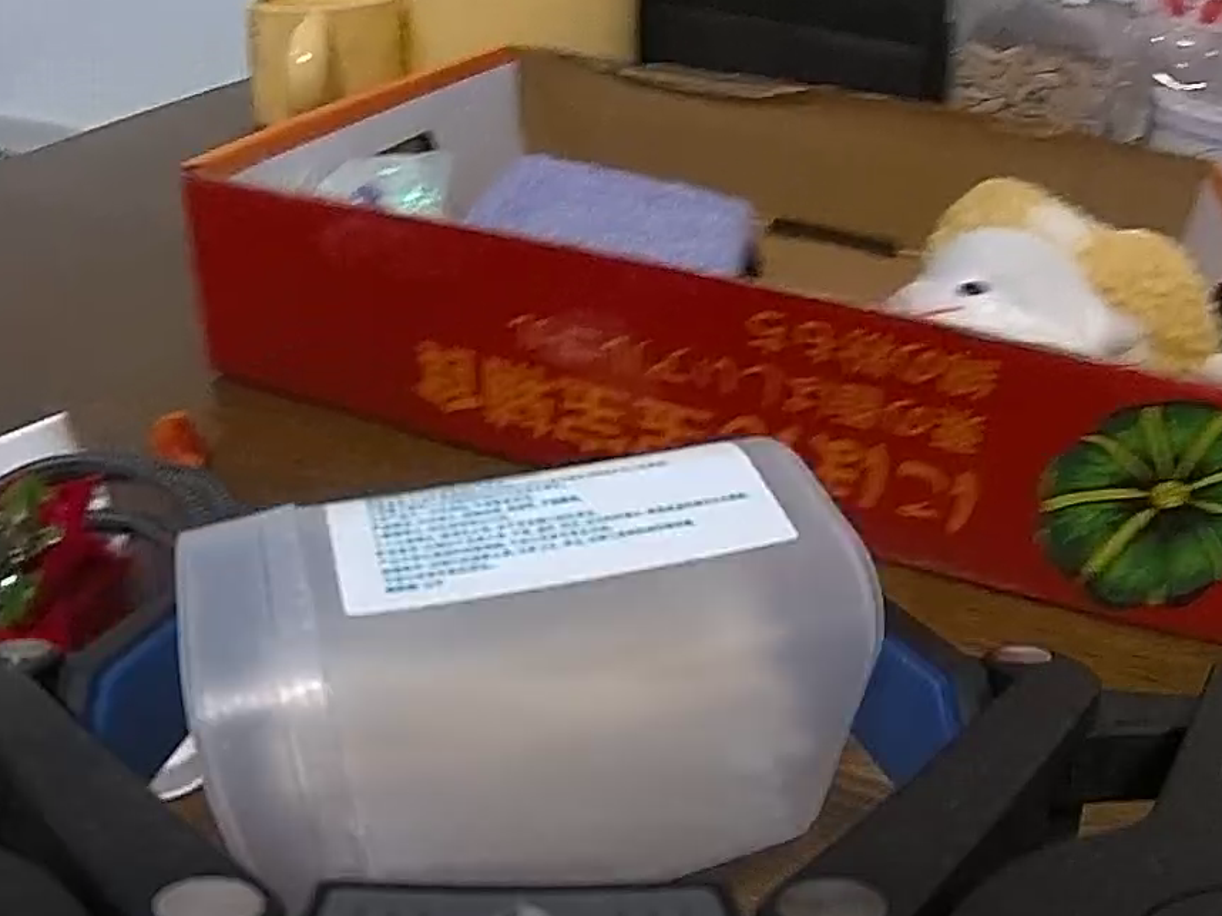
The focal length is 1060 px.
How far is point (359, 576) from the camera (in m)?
0.107
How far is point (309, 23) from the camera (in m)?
0.564
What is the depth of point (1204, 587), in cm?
22.0
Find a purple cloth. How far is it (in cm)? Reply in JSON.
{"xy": [550, 200], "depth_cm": 38.9}
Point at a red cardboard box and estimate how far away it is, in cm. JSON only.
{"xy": [993, 463], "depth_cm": 23.5}
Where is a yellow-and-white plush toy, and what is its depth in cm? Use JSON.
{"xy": [1017, 264], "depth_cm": 26.8}
